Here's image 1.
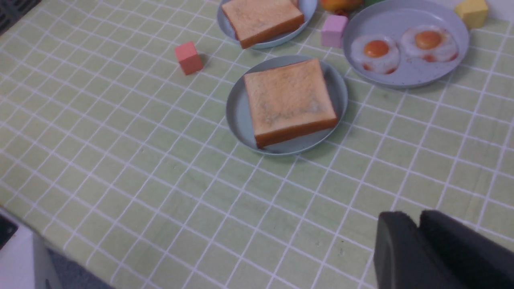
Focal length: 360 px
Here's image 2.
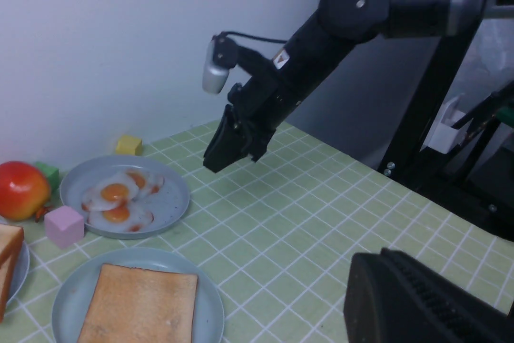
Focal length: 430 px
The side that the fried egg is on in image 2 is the left.
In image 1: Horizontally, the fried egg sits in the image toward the right.
